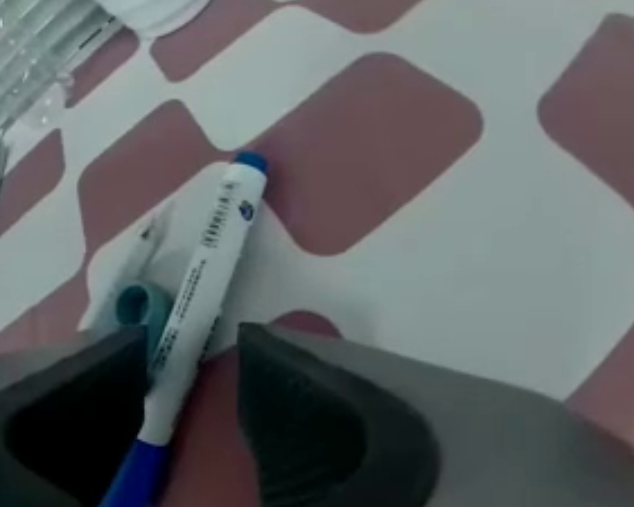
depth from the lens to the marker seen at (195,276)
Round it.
12 centimetres

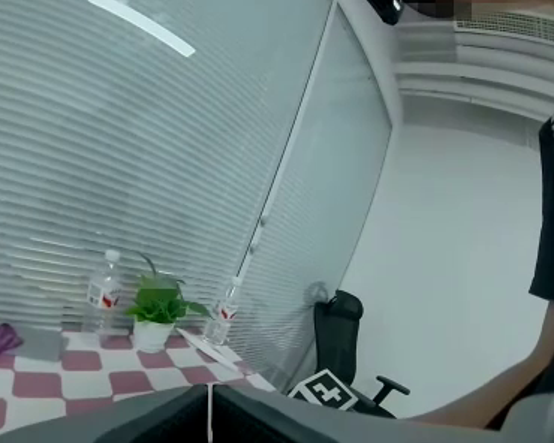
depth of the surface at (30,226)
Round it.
29 centimetres

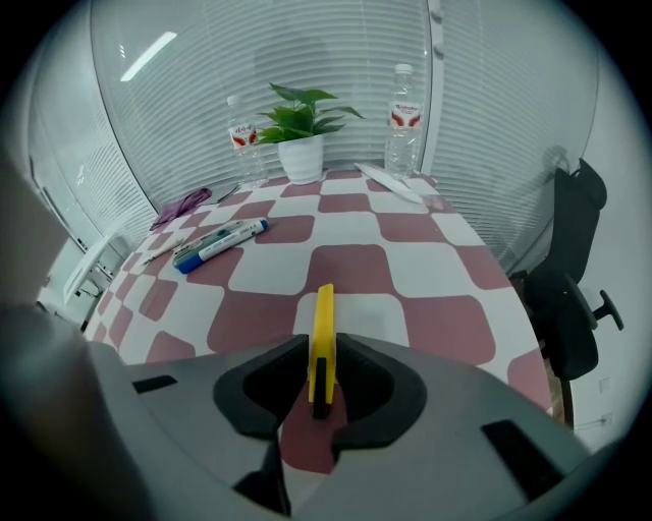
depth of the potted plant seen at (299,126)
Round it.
24 centimetres

